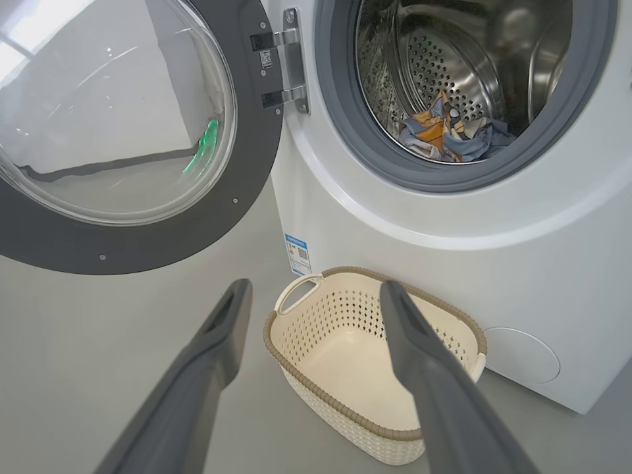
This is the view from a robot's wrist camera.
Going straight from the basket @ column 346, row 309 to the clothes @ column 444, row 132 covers 34.2 cm.
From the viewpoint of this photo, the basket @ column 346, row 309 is 60.2 cm away.
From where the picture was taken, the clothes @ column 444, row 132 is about 50.7 cm away.
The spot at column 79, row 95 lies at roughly 34.1 cm from the camera.
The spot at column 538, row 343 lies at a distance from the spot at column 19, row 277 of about 125.4 cm.
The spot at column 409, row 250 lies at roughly 48.9 cm from the camera.
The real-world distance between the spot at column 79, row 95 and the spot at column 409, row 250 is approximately 46.1 cm.
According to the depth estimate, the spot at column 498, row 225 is 39.6 cm from the camera.
